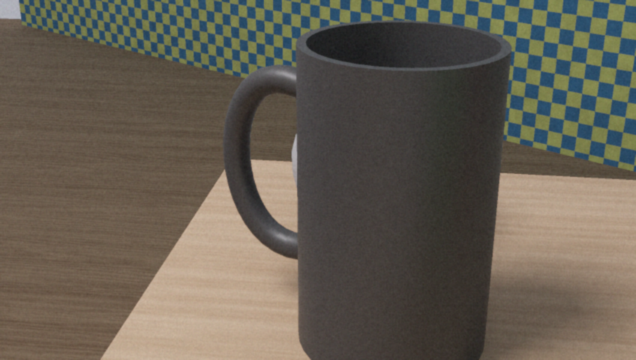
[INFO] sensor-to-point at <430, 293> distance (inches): 10.2
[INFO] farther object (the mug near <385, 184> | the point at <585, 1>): point at <585, 1>
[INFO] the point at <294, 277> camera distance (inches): 13.3
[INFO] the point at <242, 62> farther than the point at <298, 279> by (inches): 139.3
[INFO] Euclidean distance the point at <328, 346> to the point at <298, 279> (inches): 1.0
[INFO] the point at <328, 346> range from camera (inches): 10.9
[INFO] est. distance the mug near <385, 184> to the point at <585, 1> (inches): 106.2
